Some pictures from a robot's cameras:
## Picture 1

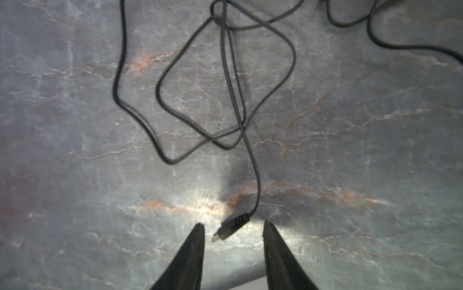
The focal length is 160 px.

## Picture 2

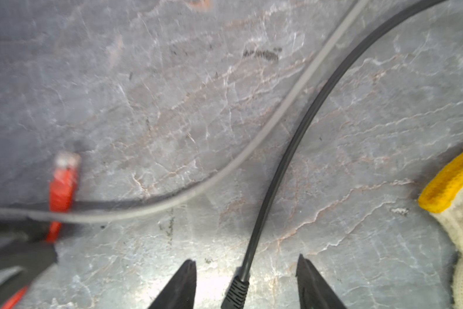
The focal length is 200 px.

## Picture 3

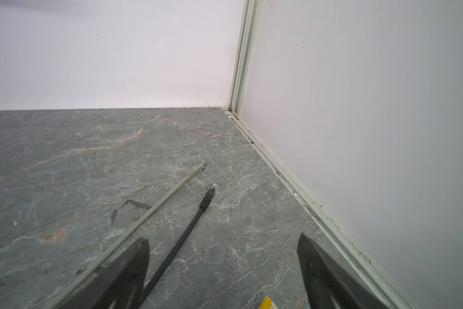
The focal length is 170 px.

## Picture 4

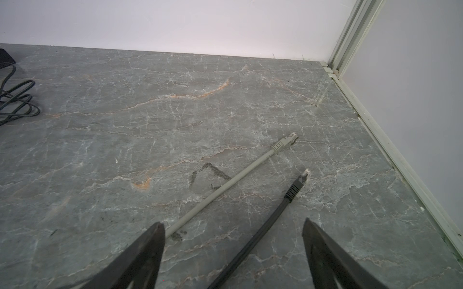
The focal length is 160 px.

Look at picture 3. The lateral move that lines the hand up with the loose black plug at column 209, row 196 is 0.02 metres to the left.
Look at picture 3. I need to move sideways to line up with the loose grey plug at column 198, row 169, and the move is 0.04 metres to the left.
